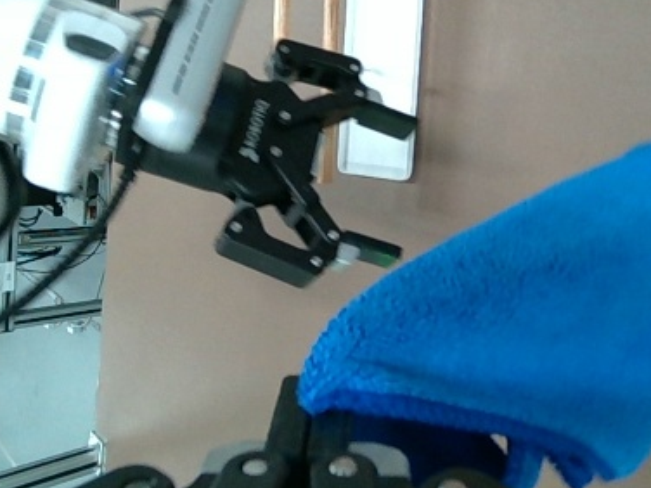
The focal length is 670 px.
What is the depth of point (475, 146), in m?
0.658
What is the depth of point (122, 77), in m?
0.360
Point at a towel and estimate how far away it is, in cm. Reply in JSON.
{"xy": [551, 331], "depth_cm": 16.8}
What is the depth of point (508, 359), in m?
0.158
